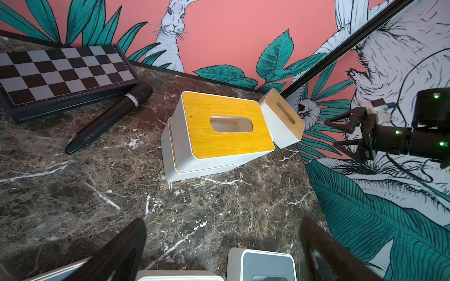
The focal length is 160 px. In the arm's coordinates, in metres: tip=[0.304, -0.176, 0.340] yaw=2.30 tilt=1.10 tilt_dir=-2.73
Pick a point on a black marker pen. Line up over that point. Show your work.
Black marker pen: at (109, 119)
Spot straight below the gripper: (142, 235)
Offset right in the picture ≈ -0.125 m
Offset up in the picture ≈ 0.216 m
Picture right, in the arm's axes = (cos(yaw), sin(yaw)) = (cos(2.30), sin(2.30)) = (-0.666, 0.746)
Picture up, in the arm's axes = (-sin(yaw), cos(yaw)) = (-0.746, -0.666)
Move = offset right · picture right + offset up · picture up = -0.125 · (-0.666, 0.746) + 0.216 · (-0.746, -0.666) = (-0.078, -0.237) m
New position = tip + move = (0.304, -0.176) + (-0.078, -0.237) = (0.226, -0.413) m
Distance to move = √((-0.078)² + (-0.237)²) = 0.250 m
Already lined up (within 0.02 m)? 0.250 ≥ 0.02, so no
